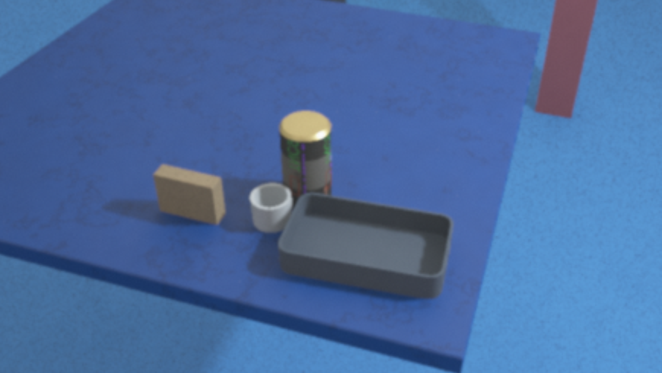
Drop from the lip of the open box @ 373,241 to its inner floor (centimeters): 3.3
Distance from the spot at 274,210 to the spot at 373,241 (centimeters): 13.1
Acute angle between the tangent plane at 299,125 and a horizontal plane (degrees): 0
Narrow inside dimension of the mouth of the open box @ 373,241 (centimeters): 10.7
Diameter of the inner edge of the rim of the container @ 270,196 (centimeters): 4.4
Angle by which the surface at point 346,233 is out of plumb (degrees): 90
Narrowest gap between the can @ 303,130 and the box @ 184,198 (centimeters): 8.0
